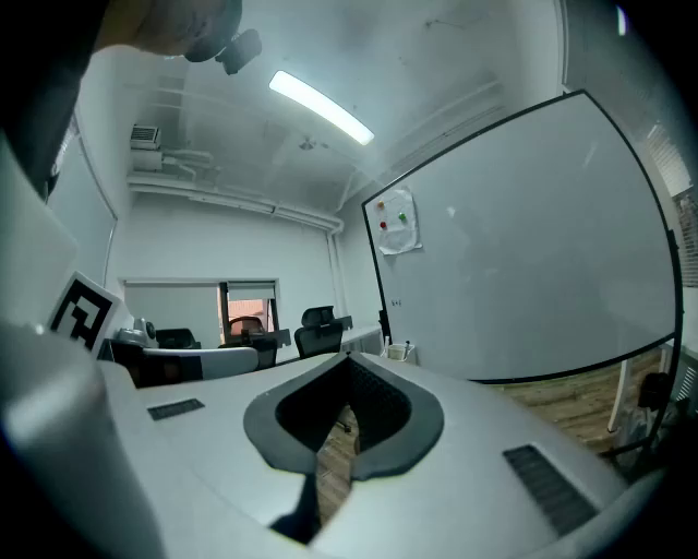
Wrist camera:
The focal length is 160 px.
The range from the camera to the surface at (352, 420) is 137 cm.
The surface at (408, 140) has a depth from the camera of 214 cm.
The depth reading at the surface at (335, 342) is 152 cm.
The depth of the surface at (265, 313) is 237 cm.
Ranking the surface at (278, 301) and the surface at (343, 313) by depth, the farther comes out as the surface at (343, 313).
